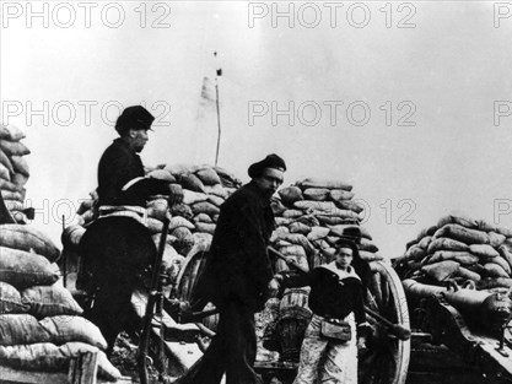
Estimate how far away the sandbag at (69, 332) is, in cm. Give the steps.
Opposite edges: (40, 325), (102, 335)
Actual span ≈ 35.8 cm
Apparent span = sqrt((102 - 40)^2 + (335 - 325)^2) = 63 px
Focal length ≈ 840 px
Distance from the camera = focal length * actual span / apparent span = 840 * 35.8 / 63 = 477.3 cm
